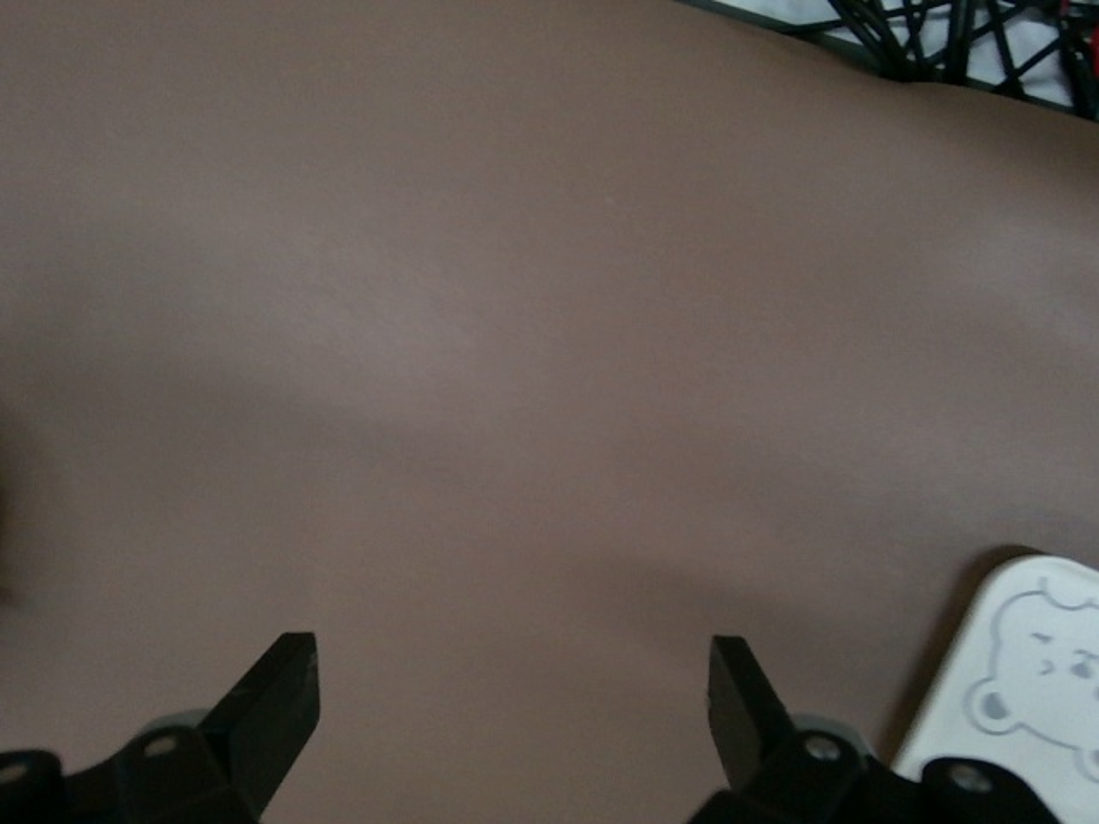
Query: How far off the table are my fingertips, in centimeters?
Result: The tips are 21.4 cm up.
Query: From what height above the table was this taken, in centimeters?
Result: It's 37.5 cm up.
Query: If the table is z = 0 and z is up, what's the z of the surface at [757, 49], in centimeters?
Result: It's 0.0 cm up.
